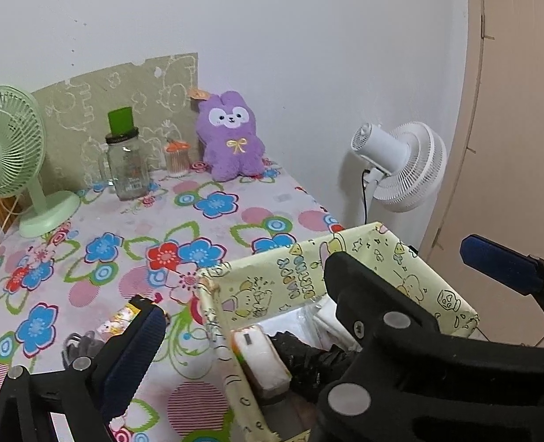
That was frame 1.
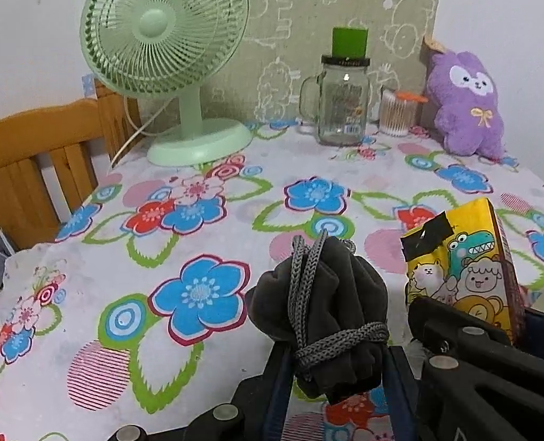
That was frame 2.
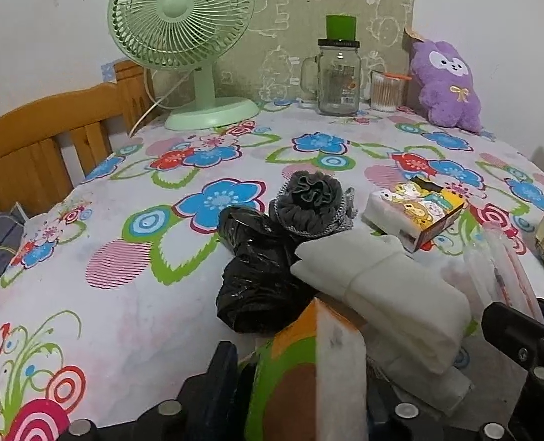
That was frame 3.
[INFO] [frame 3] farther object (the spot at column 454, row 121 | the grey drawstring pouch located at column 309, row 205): spot at column 454, row 121
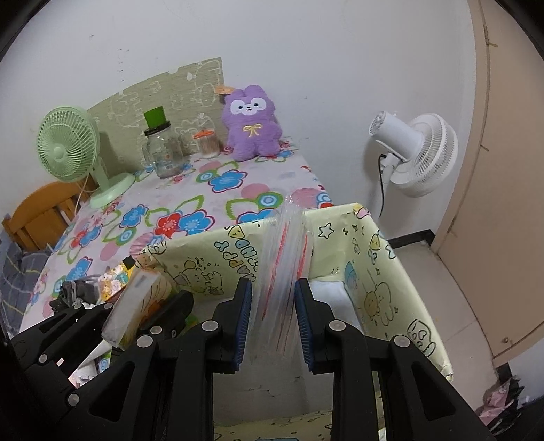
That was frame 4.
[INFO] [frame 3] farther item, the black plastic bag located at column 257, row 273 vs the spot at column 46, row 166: spot at column 46, row 166
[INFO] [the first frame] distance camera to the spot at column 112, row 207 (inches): 19.6
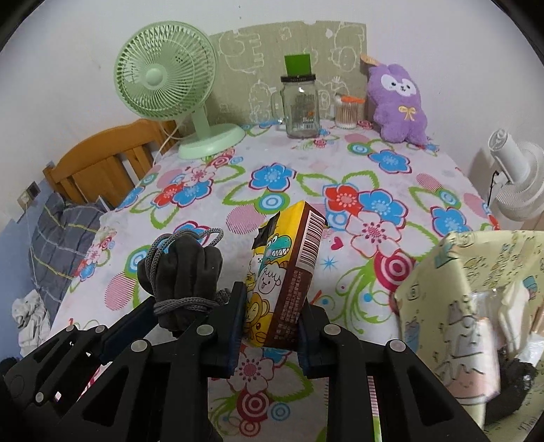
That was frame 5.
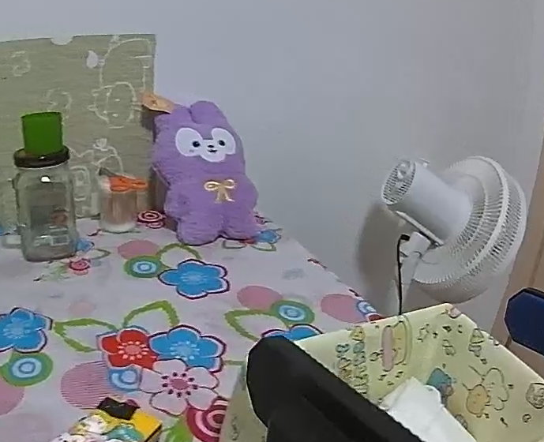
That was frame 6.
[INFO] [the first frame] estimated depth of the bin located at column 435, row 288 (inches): 8.1
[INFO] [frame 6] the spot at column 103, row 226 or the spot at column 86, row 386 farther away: spot at column 103, row 226
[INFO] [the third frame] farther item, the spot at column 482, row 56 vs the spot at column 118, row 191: spot at column 482, row 56
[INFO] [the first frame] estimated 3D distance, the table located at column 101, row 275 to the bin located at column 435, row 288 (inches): 16.5
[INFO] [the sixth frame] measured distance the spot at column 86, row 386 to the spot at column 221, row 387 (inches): 4.6
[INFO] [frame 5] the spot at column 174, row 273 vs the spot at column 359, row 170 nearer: spot at column 174, row 273
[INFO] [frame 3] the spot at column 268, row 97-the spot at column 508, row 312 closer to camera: spot at column 508, row 312
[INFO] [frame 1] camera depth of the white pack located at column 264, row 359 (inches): 6.7
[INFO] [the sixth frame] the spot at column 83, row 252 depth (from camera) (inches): 24.0
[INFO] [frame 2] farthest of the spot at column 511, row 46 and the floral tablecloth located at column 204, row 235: spot at column 511, row 46
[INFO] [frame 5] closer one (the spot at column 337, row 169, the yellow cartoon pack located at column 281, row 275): yellow cartoon pack located at column 281, row 275
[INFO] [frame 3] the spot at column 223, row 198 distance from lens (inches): 11.1
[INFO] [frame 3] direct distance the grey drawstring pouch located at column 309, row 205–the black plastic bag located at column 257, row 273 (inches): 2.0
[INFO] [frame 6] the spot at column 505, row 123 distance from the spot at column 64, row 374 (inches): 45.9
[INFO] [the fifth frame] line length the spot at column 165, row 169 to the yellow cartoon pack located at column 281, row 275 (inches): 18.0
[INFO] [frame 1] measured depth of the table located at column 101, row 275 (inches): 13.2
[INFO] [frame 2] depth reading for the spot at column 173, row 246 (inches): 12.3
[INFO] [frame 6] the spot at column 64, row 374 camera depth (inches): 15.2
